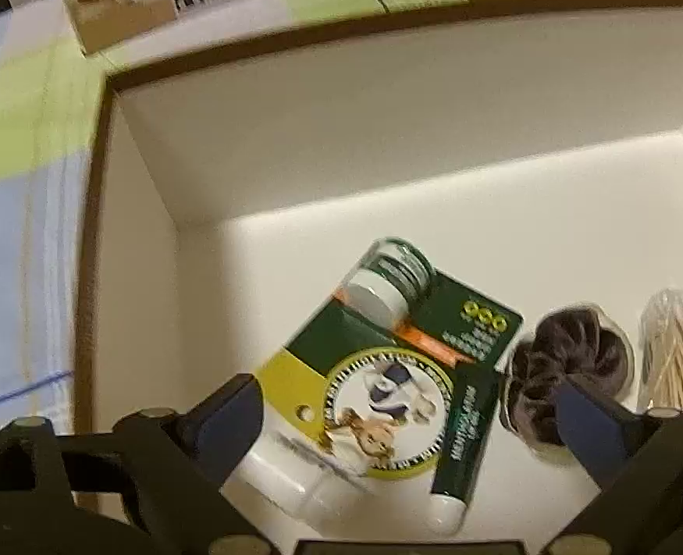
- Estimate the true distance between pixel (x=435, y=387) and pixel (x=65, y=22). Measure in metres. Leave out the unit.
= 0.500
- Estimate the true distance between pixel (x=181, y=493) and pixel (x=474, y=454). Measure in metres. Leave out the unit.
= 0.197
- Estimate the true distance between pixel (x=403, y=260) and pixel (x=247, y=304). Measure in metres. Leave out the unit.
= 0.088
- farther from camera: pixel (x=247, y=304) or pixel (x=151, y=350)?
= pixel (x=247, y=304)
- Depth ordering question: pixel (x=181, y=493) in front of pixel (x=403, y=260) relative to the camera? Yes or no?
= yes
